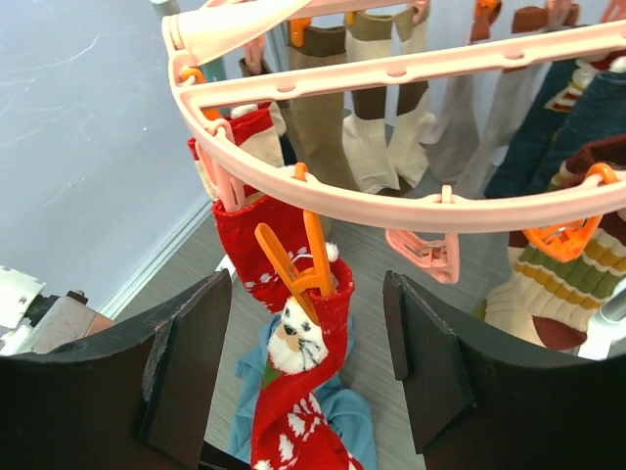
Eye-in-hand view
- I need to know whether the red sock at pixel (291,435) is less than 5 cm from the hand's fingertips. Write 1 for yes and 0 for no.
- 0
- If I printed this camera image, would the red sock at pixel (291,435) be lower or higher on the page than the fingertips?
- lower
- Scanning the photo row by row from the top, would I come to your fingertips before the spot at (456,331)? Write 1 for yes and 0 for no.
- 1
